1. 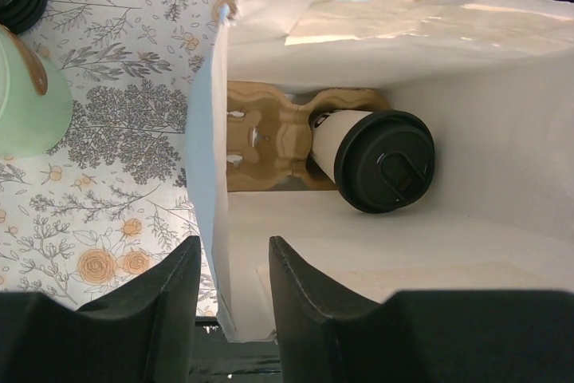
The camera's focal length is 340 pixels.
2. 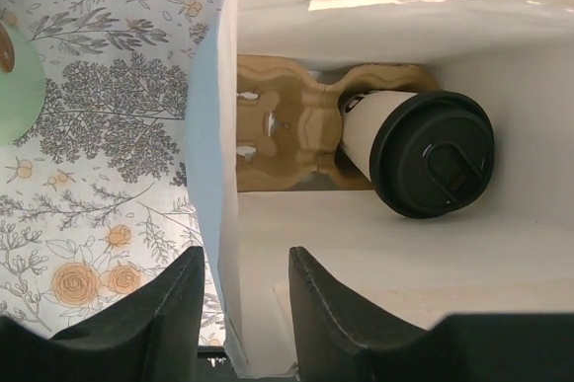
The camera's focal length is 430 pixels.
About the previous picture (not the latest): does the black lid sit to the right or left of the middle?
Right

